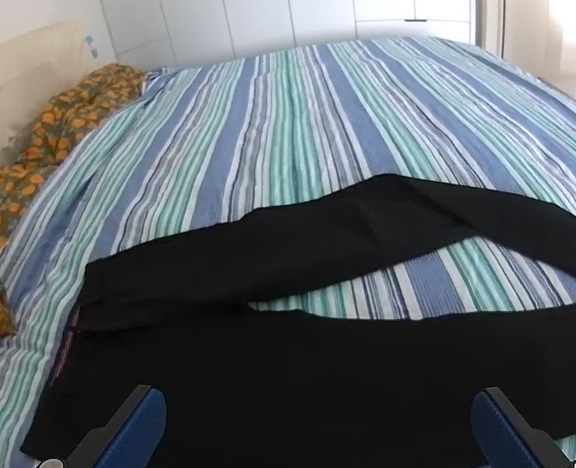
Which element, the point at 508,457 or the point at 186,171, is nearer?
the point at 508,457

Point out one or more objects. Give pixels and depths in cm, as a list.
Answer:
- bed (351, 128): 75.8 cm
- black pants (381, 367): 32.1 cm

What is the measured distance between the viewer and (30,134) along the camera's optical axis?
949mm

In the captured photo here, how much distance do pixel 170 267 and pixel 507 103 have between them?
0.86 meters

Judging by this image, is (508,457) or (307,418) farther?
(307,418)

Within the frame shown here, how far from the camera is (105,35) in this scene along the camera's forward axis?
185.2cm

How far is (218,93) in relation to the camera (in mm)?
1137

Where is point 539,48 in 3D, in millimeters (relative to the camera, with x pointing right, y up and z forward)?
(1980, 1621, 2227)

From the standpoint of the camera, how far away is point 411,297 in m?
0.39

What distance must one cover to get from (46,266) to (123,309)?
0.28m

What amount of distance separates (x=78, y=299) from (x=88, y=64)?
1.34 meters

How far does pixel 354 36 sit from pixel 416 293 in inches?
82.92

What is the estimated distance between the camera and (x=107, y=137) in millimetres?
891

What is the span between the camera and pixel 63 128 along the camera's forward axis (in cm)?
92.7

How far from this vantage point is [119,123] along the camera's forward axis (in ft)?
3.17

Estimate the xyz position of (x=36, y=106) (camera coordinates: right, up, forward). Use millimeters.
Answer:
(-864, 466, 1002)

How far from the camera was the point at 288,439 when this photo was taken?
27.9cm

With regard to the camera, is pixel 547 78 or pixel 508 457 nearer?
pixel 508 457
